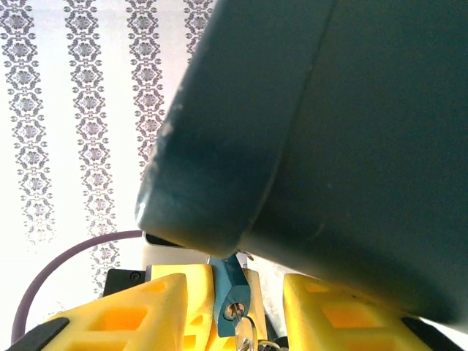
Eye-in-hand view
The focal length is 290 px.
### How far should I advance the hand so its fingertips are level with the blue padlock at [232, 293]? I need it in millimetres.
10 mm along the approach axis.

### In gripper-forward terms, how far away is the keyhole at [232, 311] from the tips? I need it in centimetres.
0.8 cm forward.

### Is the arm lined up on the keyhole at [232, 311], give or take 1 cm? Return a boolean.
false

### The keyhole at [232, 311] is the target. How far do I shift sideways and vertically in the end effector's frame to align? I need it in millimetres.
Go 1 mm left and 21 mm down.

